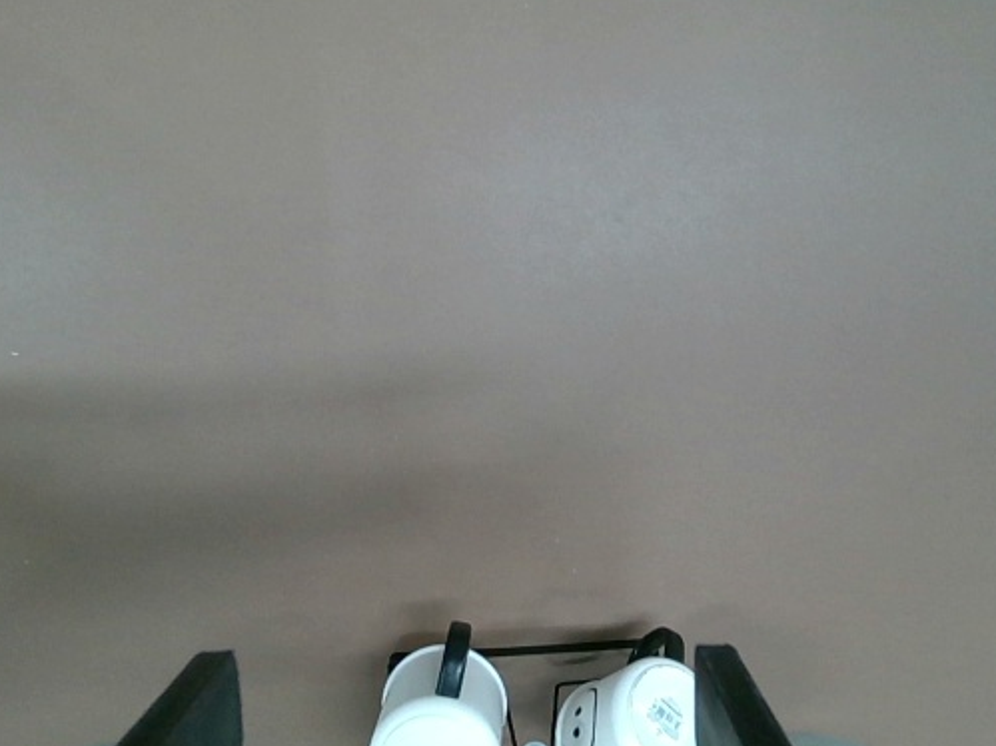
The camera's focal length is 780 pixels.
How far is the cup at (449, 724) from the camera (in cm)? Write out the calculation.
Real size ≈ 8.0 cm
Edges: (380, 717), (501, 730)
Size in pixels = sqrt((501 - 380)^2 + (730 - 717)^2) = 122 px
Depth = focal length * real size / size in pixels = 780 * 8.0 / 122 = 51.1 cm
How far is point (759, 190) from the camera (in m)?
0.60
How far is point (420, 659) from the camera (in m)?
0.58
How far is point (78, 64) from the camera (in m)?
0.57
